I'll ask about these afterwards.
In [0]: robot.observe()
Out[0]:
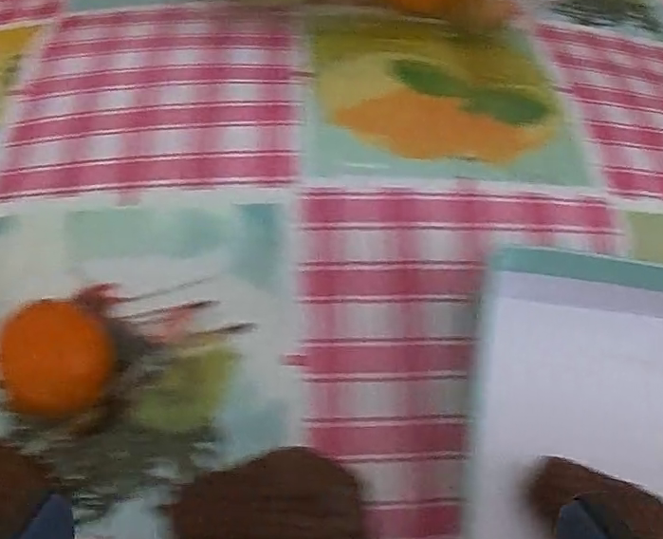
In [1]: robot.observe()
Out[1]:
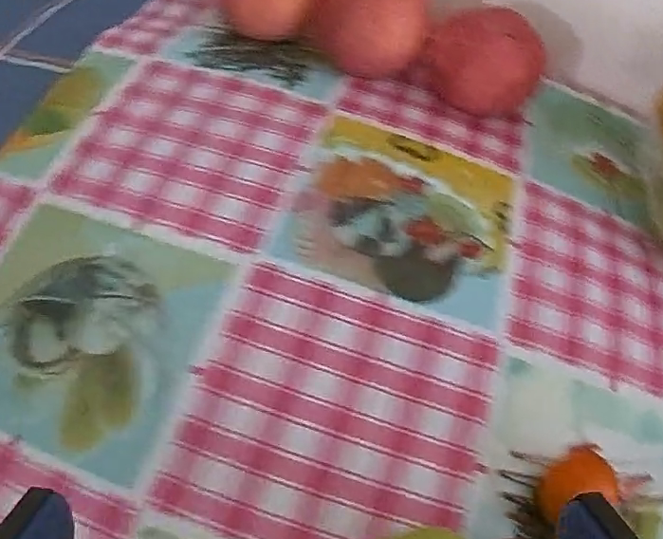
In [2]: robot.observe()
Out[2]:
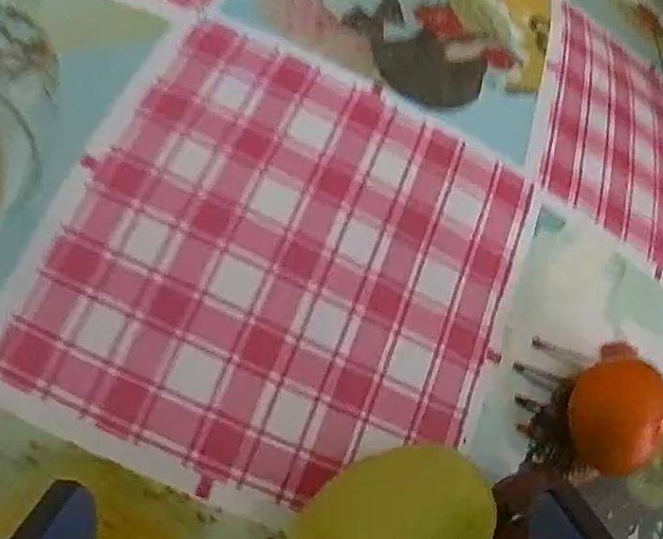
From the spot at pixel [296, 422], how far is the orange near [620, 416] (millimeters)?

90 millimeters

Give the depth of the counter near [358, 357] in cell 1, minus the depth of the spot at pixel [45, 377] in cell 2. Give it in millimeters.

125 millimeters

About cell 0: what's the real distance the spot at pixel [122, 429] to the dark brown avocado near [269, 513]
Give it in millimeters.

61 millimeters

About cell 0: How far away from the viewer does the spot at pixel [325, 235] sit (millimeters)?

199 millimeters

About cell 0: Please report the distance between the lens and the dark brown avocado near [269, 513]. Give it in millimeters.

134 millimeters

